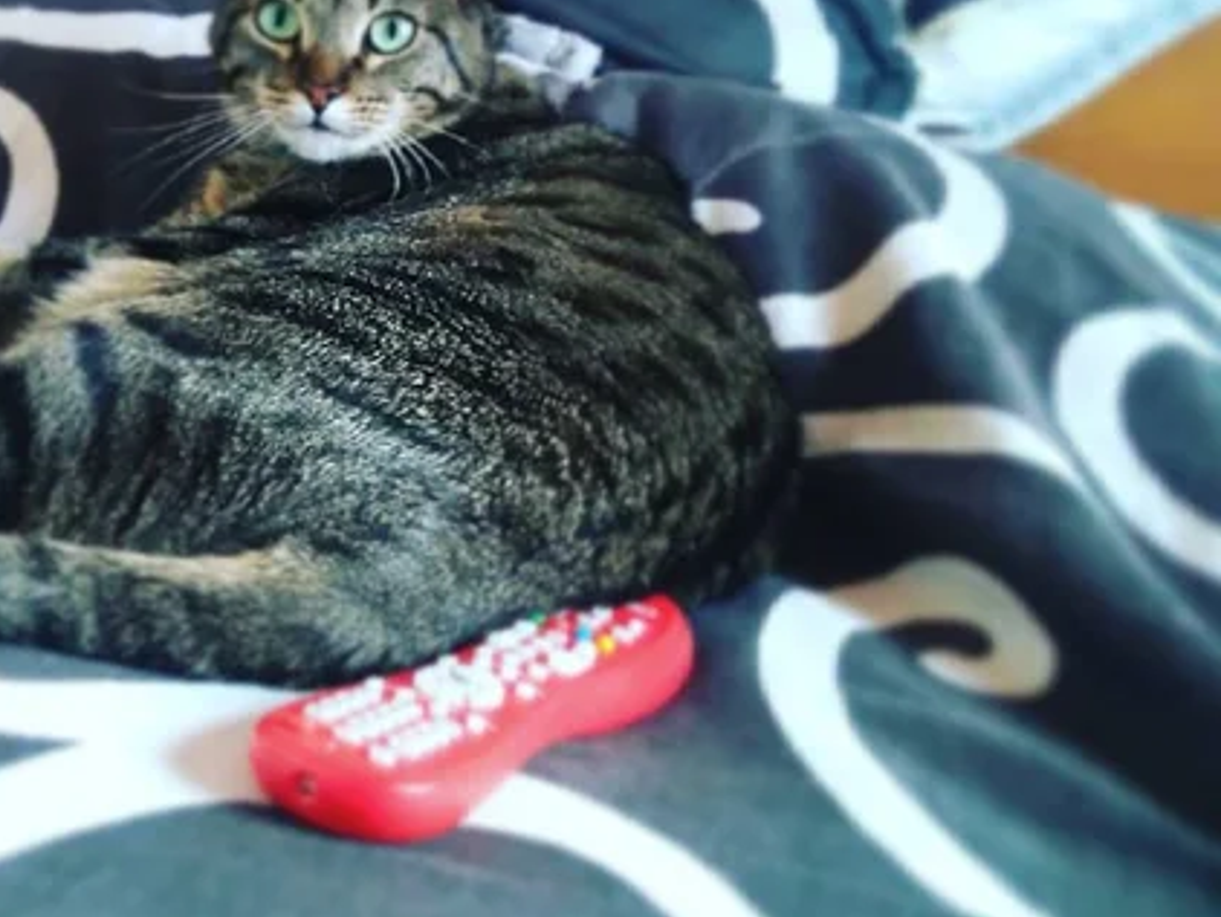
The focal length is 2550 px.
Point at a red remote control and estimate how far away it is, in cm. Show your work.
Location: (467, 718)
Edge pixels: (270, 794), (687, 632)
Size in pixels = sqrt((687 - 270)**2 + (794 - 632)**2) = 447 px
Physical size ~ 15.4 cm
Distance = focal length * physical size / size in pixels = 2550 * 15.4 / 447 = 87.9 cm
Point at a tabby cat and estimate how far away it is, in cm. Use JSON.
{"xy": [267, 368], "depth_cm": 100.5}
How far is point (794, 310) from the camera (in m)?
1.100
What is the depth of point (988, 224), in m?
1.093
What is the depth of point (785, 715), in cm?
94.6
